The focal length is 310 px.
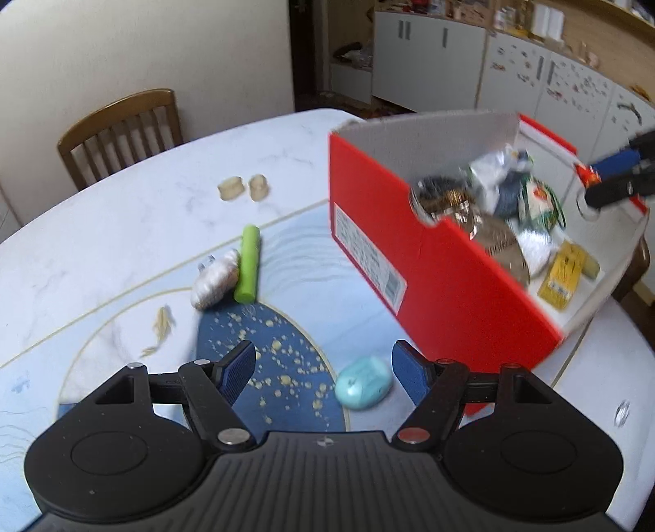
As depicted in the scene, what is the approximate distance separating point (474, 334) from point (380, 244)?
92mm

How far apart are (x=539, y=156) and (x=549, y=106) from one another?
1507 mm

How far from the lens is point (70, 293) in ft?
0.828

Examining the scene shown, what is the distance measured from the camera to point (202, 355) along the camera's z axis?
0.214m

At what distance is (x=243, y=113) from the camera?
3.627 feet

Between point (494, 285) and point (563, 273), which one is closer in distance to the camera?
point (494, 285)

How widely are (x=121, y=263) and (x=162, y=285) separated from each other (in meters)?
0.074

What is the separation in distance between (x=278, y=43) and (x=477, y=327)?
1283mm

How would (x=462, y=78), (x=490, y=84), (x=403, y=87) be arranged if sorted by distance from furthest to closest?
(x=403, y=87) → (x=462, y=78) → (x=490, y=84)

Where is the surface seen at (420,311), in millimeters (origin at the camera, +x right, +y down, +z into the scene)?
(64, 25, 195)

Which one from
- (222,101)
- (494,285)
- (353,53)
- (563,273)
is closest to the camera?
(494,285)

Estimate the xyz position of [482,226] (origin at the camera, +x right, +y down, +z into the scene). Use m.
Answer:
(0.134, -0.040, 0.234)

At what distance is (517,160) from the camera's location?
25.9 centimetres

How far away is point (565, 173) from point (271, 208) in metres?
0.353

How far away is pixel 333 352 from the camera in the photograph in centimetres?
21.6

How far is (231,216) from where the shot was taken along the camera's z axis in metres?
0.321

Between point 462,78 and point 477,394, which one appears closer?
point 477,394

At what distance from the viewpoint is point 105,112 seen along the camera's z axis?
2.322 ft

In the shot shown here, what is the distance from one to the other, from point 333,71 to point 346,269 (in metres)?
2.940

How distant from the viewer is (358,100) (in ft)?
8.053

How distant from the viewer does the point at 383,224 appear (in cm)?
19.9

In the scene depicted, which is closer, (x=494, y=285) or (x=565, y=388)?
(x=494, y=285)

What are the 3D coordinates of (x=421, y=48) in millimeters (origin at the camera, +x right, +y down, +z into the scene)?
(672, -1561, 1634)
